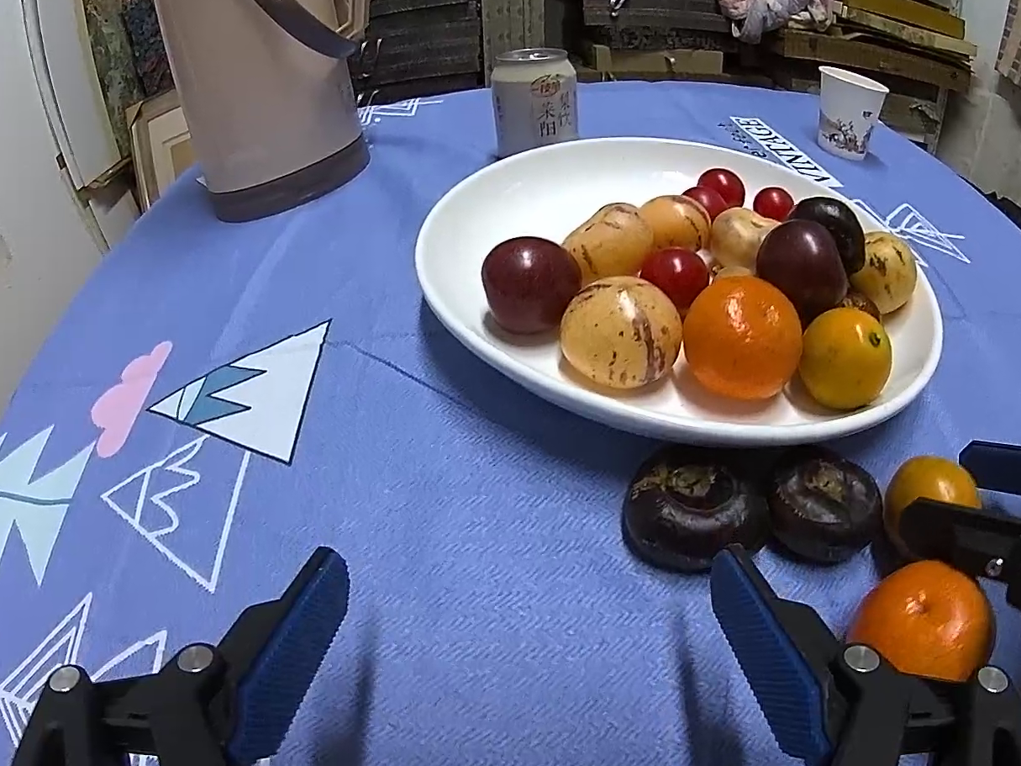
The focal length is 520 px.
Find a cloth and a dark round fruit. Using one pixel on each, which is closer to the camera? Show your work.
Cloth: at (530, 734), depth ≈ 12.4 cm
Dark round fruit: at (530, 278), depth ≈ 19.1 cm
Compare the depths: 12.4 < 19.1
Answer: cloth
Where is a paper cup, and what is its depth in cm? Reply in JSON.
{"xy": [848, 100], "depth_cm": 34.7}
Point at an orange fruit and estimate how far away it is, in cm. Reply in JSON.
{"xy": [740, 331], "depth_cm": 16.3}
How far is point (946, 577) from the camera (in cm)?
10.3
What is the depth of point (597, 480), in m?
0.18
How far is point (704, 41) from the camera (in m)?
1.04
